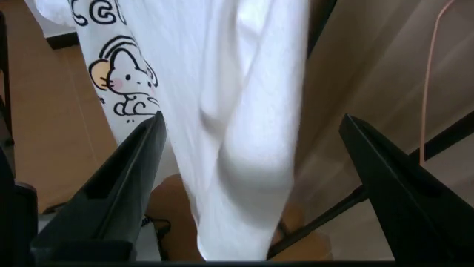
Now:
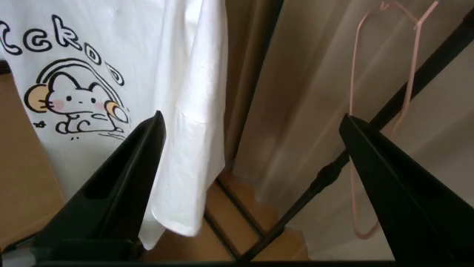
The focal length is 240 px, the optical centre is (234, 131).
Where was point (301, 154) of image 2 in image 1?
[340, 156]
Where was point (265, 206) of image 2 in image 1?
[292, 205]
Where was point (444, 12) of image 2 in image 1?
out of view
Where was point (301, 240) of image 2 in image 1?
[327, 246]
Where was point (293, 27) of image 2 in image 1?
[352, 14]
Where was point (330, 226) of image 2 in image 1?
[363, 237]
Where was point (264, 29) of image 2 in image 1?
[317, 15]
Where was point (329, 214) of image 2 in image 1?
[363, 224]
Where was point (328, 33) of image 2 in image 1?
[394, 23]
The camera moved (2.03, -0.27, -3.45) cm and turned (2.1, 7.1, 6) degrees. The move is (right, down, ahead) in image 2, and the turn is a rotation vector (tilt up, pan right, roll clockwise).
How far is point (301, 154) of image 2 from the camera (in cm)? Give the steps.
Match in image 1: (340, 156)
Lens distortion: small
With the camera's turn undone = (340, 156) rotated by (-2.1, -7.1, -6) degrees = (309, 154)
Disparity in x = 309 - 301 = 8 px, too small to triangulate
Depth by eye: about 91.1 cm
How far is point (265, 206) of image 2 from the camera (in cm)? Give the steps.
Match in image 1: (292, 205)
Lens distortion: small
With the camera's turn undone = (292, 205) rotated by (-2.1, -7.1, -6) degrees = (270, 208)
Disparity in x = 270 - 265 = 5 px, too small to triangulate
Depth by eye: about 122.4 cm
